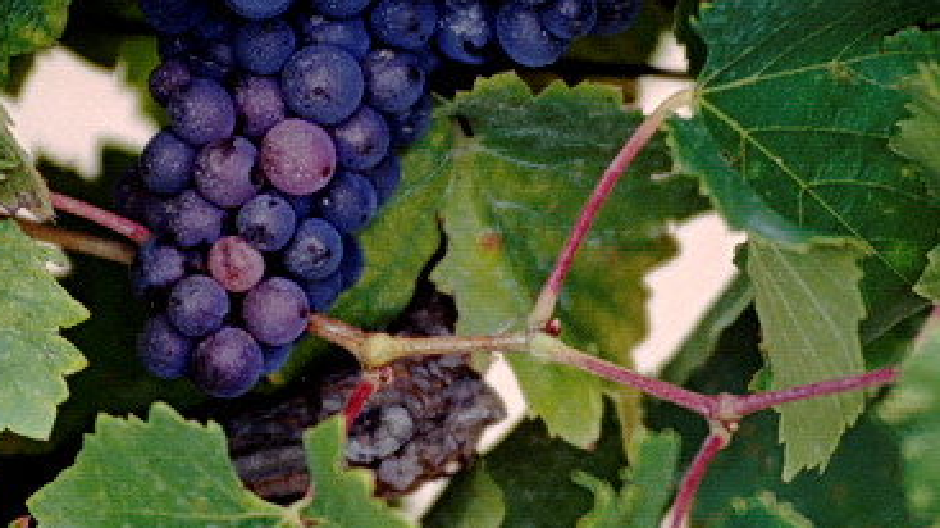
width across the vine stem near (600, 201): 3 millimetres
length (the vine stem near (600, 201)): 55 millimetres
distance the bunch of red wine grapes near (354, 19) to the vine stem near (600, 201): 60 millimetres
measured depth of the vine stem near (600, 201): 521 millimetres
